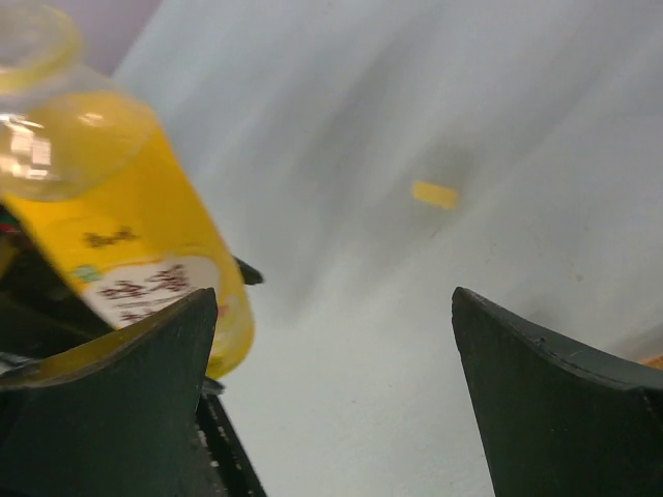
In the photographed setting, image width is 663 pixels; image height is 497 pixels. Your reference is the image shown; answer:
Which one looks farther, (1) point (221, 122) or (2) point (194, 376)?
(1) point (221, 122)

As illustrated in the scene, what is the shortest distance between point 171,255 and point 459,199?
0.661 ft

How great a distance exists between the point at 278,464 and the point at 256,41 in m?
0.40

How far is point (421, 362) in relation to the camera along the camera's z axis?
278mm

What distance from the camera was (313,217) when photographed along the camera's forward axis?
34.1 centimetres

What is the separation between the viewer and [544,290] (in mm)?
248

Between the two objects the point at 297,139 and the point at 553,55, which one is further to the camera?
the point at 297,139

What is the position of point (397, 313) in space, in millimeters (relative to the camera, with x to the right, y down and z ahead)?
(44, 45, 292)

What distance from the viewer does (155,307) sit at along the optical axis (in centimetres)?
16.3

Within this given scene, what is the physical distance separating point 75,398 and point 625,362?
105 mm

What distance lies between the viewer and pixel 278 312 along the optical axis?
344 millimetres

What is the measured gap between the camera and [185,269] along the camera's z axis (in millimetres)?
160

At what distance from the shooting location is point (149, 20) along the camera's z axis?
20.41 inches

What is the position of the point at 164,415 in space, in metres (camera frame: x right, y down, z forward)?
(-0.045, 0.043, 0.105)

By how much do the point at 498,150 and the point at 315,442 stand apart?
25.1cm

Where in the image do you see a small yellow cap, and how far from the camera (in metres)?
(435,195), 0.292 metres

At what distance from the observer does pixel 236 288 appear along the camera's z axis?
211 millimetres

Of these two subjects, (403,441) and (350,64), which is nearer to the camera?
(403,441)
